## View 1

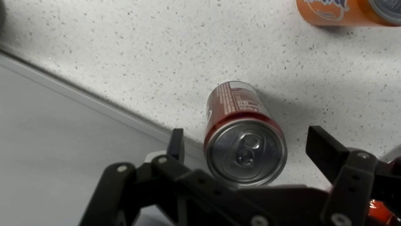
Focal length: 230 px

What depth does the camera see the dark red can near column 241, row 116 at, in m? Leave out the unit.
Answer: 0.140
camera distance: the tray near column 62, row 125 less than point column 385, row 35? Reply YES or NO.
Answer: NO.
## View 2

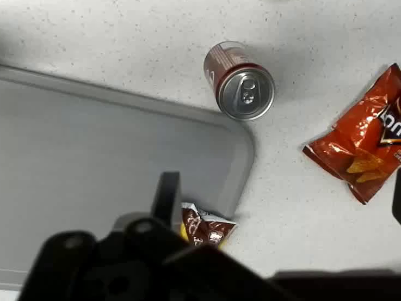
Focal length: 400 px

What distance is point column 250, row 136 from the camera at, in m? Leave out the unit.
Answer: 0.501
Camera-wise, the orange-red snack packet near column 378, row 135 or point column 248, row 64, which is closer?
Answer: point column 248, row 64
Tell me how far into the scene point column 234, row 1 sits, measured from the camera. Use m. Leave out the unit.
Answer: 0.422
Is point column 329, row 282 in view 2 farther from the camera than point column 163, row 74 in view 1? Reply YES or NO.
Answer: NO.
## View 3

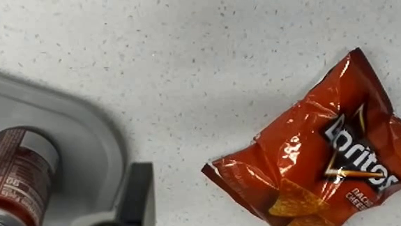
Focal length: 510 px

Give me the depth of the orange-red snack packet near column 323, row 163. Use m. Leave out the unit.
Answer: 0.382
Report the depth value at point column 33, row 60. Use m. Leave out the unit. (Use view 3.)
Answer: 0.372
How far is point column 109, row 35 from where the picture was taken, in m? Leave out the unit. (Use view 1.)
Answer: 0.229
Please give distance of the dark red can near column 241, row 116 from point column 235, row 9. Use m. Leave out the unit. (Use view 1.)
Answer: 0.124
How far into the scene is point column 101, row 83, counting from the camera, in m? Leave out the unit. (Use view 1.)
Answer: 0.246
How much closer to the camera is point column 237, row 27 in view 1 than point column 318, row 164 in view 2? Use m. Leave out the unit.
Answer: 0.286
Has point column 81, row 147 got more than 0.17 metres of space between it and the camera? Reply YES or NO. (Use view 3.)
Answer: YES.
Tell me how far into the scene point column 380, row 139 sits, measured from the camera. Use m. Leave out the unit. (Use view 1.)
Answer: 0.253
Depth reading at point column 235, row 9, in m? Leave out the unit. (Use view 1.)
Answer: 0.215
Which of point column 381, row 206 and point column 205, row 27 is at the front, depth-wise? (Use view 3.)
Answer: point column 205, row 27
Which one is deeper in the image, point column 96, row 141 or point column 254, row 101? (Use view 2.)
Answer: point column 96, row 141
